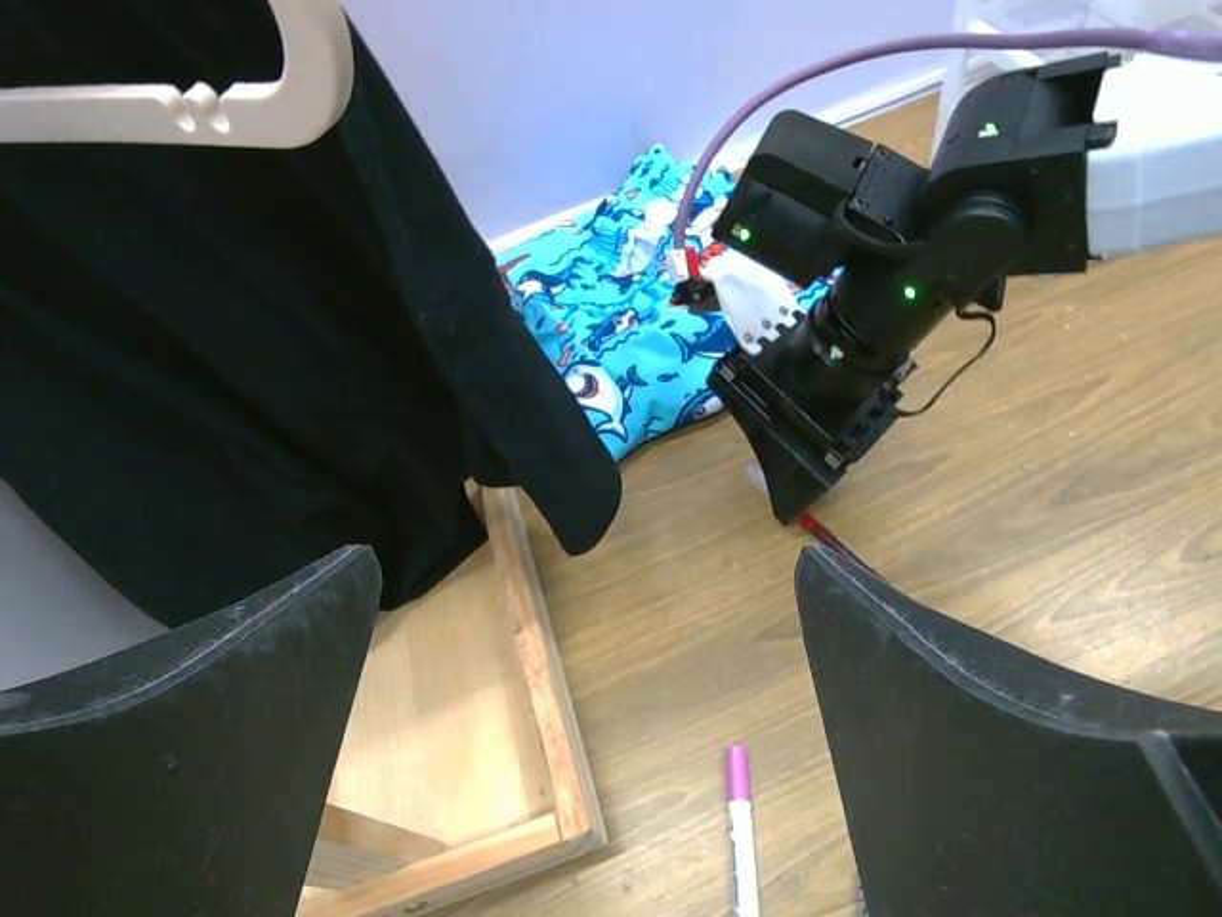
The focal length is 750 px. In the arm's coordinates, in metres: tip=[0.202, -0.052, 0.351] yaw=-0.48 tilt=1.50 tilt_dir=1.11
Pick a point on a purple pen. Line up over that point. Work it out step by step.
Purple pen: pixel (736, 755)
Where the gripper would land: (717, 847)
Error right in the picture ≈ 0.015 m
Error up in the picture ≈ 0.047 m
Picture right, in the arm's axes = (cos(yaw), sin(yaw)) = (cos(-0.48), sin(-0.48)) = (0.887, -0.462)
Picture up, in the arm's axes = (-sin(yaw), cos(yaw)) = (0.462, 0.887)
Move = error right × picture right + error up × picture up = 0.015 × (0.887, -0.462) + 0.047 × (0.462, 0.887) = (0.035, 0.035) m
Target = tip + move = (0.202, -0.052) + (0.035, 0.035) = (0.237, -0.017) m
Distance to move = √(0.035² + 0.035²) = 0.049 m
Lined up already (within 0.02 m)? 0.049 ≥ 0.02, so no
